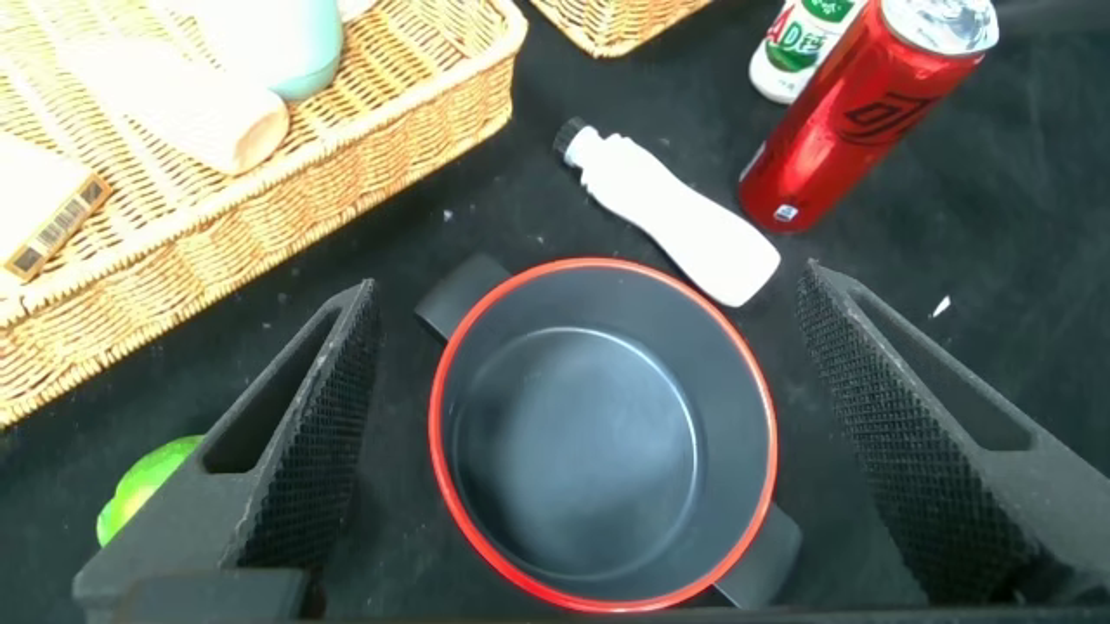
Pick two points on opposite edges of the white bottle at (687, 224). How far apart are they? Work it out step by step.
Actual size ≈ 14.9 cm
Opposite edges: (568, 123), (760, 286)
Size in the image = sqrt((760 - 568)^2 + (286 - 123)^2) = 252 px
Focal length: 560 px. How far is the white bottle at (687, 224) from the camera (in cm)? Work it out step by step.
Distance from the camera = focal length * actual size / size in the image = 560 * 14.9 / 252 = 33.1 cm
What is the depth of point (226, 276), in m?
0.285
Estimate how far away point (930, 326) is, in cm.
35.5
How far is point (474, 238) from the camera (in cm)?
33.1
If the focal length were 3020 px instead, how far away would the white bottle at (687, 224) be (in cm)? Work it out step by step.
Distance from the camera = focal length * actual size / size in the image = 3020 * 14.9 / 252 = 178.6 cm
